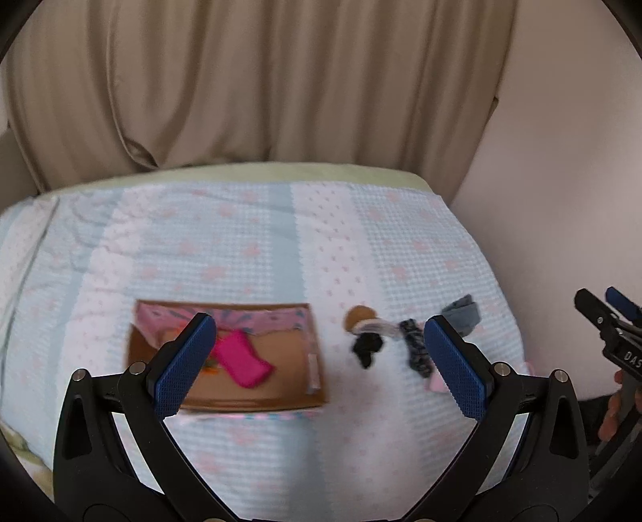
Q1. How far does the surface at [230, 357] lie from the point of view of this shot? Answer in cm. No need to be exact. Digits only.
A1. 39

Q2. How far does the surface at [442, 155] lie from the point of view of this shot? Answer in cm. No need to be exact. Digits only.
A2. 90

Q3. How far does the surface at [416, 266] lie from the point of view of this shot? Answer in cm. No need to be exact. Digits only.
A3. 64

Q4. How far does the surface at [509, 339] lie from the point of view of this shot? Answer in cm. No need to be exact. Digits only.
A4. 46

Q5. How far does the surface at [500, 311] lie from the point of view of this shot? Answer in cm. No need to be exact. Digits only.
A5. 53

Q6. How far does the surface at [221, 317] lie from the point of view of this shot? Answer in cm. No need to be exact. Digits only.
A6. 41

